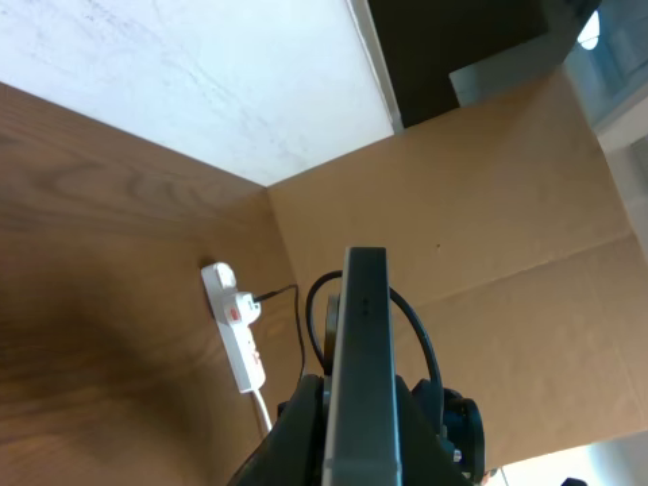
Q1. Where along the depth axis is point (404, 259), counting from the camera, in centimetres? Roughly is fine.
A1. 102 cm or so.

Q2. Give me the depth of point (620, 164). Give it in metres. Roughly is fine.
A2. Close to 2.77 m.

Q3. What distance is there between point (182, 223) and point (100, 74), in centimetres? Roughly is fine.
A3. Around 26 cm, point to point.

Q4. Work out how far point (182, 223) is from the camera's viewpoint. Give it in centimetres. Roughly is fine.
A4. I'd estimate 72 cm.

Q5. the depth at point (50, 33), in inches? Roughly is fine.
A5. Close to 17 in.

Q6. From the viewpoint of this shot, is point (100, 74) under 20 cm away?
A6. no

